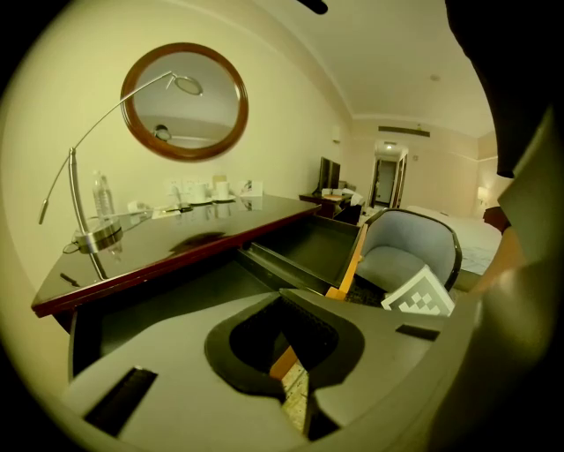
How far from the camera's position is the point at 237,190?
2.960 feet

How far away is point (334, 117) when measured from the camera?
195.8 centimetres

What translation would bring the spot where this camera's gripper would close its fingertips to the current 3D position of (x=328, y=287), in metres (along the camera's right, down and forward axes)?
(0.097, 0.083, 0.154)

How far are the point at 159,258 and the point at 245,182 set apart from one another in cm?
78.0

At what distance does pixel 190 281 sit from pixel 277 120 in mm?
1349

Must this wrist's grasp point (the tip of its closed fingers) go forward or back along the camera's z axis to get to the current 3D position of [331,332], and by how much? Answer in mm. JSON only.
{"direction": "back", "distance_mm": 57}

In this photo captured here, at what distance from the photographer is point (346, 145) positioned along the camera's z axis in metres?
2.75

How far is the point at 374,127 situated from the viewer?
2.69m

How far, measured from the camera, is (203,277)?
315mm

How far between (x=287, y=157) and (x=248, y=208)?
0.94m

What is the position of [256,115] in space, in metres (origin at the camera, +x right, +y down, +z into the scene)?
(-0.188, -0.866, 0.868)

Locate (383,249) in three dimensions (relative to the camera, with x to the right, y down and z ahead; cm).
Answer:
(91.5, 21.9, 98.7)

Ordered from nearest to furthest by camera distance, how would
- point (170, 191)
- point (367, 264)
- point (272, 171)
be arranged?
point (170, 191)
point (367, 264)
point (272, 171)

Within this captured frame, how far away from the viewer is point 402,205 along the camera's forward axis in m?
3.02

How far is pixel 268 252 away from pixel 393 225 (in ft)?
4.01

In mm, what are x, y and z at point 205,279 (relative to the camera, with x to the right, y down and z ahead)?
(-197, 146, 312)

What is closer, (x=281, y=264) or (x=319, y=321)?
(x=319, y=321)

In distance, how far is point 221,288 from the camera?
0.966 feet

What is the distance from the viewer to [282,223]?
49.8cm

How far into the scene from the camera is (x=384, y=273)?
0.73 m

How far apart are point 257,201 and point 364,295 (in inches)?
45.89

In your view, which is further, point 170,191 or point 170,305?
point 170,191

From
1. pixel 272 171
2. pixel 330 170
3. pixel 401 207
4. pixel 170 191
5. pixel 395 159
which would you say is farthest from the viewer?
pixel 395 159

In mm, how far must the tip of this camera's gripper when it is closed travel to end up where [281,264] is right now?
244

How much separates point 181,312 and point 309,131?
6.385 ft

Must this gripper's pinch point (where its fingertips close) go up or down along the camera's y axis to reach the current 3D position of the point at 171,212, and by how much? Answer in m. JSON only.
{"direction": "up", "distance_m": 0.107}

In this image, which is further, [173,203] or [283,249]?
[173,203]
